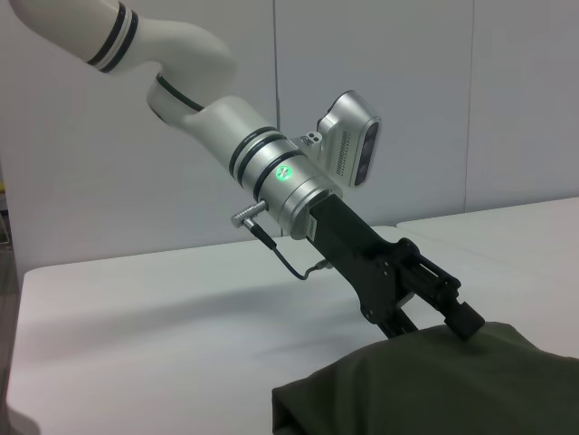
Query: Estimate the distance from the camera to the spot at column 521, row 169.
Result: 111.3 cm
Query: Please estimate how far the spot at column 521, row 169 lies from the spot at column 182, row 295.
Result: 77.3 cm
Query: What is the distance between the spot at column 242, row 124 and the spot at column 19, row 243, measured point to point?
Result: 42.7 cm
